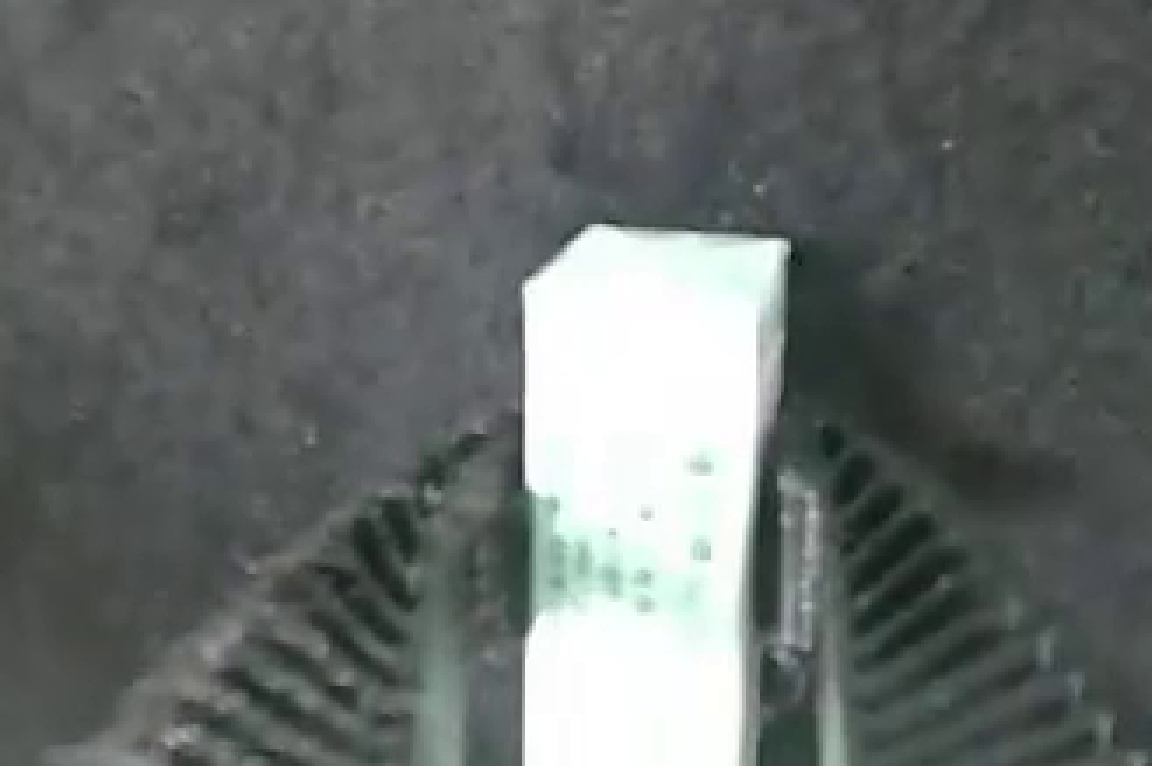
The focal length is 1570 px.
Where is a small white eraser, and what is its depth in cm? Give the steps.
Pixel: (646, 613)
Endpoints: (529, 628), (753, 639)
Span in the image = sqrt((753 - 529)^2 + (639 - 628)^2) = 224 px
True span: about 1.8 cm
Distance from the camera = focal length * true span / span in the image = 1570 * 1.8 / 224 = 12.6 cm
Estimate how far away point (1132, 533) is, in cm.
12.7
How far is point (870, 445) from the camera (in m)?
0.125
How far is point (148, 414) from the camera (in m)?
0.134
